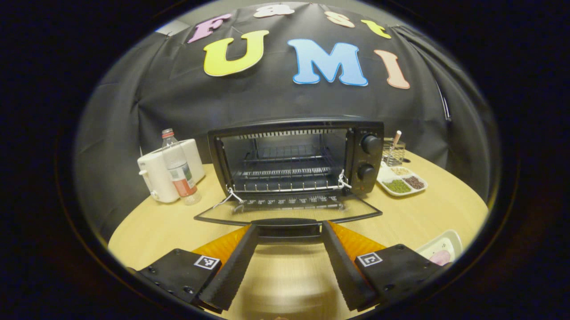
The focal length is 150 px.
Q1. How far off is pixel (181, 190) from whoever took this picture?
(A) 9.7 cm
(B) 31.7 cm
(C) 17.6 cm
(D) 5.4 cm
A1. (B) 31.7 cm

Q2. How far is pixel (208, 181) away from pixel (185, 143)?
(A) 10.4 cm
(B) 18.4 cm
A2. (B) 18.4 cm

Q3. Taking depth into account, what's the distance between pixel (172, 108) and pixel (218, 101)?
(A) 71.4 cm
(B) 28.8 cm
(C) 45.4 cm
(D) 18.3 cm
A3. (B) 28.8 cm

